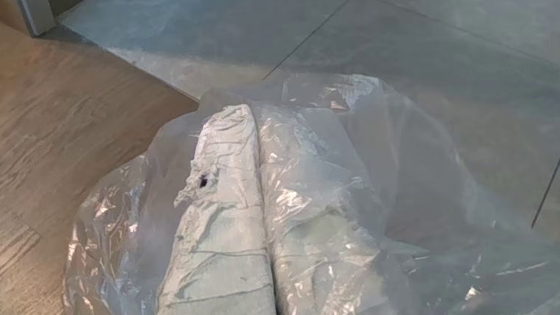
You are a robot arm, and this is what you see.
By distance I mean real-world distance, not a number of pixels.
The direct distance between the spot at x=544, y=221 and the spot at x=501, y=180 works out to 105 mm.
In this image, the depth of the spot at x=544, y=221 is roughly 962 mm.
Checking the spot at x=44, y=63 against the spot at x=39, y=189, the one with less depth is the spot at x=39, y=189.
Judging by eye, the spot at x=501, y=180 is 1013 mm from the camera.
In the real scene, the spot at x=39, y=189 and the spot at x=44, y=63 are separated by 393 mm, point to point.
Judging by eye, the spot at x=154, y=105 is 1058 mm from the camera.
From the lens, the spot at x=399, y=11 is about 1364 mm away.
